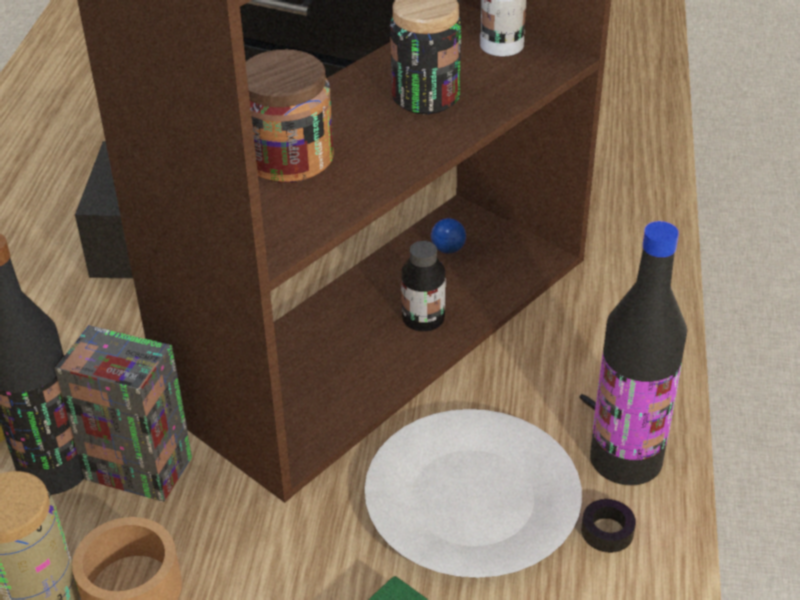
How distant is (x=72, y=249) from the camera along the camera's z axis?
1603 mm

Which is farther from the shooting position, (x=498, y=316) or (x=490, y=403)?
(x=498, y=316)

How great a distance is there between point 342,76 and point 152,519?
0.501 meters

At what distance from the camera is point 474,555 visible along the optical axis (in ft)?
4.032

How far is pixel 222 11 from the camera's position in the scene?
3.051 feet

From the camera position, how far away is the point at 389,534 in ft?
4.075

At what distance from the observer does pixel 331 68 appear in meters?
1.622

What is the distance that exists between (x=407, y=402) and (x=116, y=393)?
13.24 inches

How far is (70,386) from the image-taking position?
1221mm

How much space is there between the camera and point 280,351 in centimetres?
144.4

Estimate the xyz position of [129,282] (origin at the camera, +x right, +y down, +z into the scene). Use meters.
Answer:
(-0.329, -0.021, 1.554)

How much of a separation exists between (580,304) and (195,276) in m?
0.526

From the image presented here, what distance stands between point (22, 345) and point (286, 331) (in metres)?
0.362

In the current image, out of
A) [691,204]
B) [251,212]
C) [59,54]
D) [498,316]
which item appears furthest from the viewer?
[59,54]

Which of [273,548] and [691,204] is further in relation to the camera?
[691,204]

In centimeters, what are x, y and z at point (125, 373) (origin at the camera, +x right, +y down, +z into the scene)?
(-25.9, 6.9, 120.3)

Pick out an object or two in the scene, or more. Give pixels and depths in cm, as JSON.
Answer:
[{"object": "jar", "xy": [289, 115], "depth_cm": 116.1}]

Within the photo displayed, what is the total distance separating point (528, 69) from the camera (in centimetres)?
136.4
